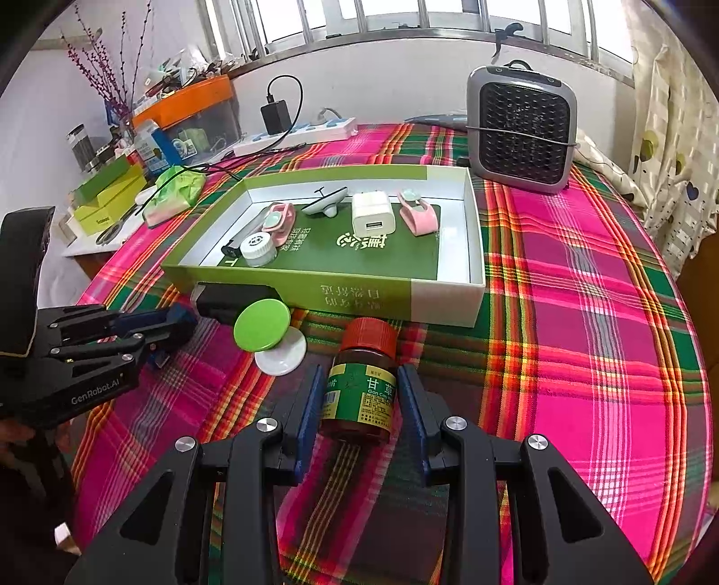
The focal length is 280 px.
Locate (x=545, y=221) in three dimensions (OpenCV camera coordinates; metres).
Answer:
(0.172, -0.074, 0.203)

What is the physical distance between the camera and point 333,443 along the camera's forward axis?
122 mm

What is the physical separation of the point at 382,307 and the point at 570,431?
0.417 feet

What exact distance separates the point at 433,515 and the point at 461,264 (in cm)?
15.4

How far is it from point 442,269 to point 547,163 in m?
0.176

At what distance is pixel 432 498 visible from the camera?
9.7 centimetres

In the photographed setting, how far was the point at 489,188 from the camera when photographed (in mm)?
247

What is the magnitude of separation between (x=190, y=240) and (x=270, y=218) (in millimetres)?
82

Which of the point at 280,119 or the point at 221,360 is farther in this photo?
the point at 280,119

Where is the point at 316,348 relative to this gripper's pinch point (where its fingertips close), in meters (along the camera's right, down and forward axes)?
(-0.025, -0.010, 0.030)

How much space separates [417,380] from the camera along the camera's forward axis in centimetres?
10.2

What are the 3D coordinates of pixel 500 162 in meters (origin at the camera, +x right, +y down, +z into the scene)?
(0.145, -0.141, 0.227)

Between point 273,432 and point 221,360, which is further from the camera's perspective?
point 221,360

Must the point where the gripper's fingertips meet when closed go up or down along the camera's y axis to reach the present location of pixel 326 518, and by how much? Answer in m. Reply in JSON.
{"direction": "down", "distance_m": 0.061}

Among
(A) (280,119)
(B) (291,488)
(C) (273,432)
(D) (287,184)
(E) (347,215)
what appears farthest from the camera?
(A) (280,119)

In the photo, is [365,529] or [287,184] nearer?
[365,529]

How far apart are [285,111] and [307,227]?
37.9cm

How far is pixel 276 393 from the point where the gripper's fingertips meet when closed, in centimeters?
5.1

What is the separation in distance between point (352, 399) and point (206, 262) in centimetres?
20.5

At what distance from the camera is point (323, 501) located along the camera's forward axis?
0.102 meters

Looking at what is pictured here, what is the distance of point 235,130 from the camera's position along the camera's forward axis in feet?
2.060

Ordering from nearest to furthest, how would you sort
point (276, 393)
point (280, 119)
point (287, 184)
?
point (276, 393) → point (287, 184) → point (280, 119)

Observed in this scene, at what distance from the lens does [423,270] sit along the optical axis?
0.184 metres

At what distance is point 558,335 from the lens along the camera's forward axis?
0.134m

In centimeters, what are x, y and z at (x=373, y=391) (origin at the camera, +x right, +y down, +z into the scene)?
(0.7, 3.6, 10.8)

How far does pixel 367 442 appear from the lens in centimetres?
11.0

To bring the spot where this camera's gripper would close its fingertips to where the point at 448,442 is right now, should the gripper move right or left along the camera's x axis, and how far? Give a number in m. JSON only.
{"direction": "right", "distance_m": 0.026}
